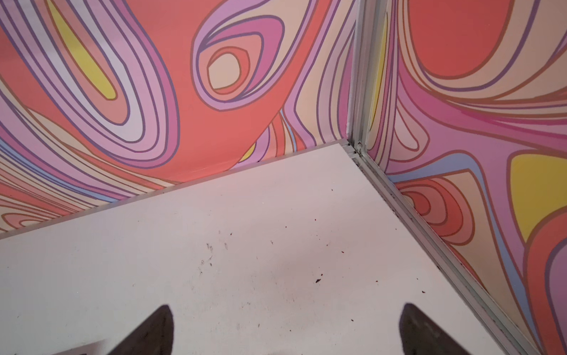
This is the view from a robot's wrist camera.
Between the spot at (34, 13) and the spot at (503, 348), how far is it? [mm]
approx 695 mm
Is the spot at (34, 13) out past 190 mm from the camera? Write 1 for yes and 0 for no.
1
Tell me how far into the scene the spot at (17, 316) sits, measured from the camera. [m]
Close to 0.340 m.
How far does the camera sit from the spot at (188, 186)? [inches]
Looks like 19.5 in.
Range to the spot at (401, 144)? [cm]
The depth is 44.1 cm.
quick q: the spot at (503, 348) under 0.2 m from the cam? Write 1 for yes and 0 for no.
0
